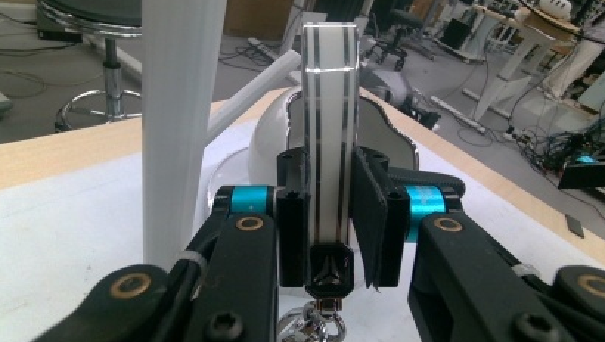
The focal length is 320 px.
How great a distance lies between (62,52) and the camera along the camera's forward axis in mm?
1519

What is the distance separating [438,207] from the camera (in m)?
0.083

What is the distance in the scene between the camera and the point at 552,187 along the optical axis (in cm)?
208.8

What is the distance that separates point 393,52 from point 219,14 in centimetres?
333.5

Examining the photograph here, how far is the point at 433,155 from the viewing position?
46.9cm

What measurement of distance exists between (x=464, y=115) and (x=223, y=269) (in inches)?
109.15

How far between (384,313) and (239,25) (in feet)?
7.890

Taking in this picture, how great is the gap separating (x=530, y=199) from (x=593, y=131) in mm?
2469

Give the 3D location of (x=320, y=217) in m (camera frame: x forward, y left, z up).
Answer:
(0.097, -0.006, -0.014)

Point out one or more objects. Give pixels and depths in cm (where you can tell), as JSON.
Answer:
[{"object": "flat white-and-silver key fob", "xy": [325, 120]}, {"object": "white post", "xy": [174, 120], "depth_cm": 9.8}]

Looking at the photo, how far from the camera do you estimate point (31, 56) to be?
4.650 feet

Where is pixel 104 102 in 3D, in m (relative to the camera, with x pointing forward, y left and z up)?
(1.263, 0.789, 0.273)

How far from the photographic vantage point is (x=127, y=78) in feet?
4.841

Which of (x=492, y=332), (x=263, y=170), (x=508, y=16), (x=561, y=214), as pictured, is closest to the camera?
(x=492, y=332)

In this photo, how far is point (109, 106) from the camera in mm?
1065

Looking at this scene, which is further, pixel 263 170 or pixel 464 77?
pixel 464 77

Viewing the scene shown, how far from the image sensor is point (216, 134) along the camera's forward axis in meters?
0.120

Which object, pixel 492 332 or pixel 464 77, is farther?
pixel 464 77
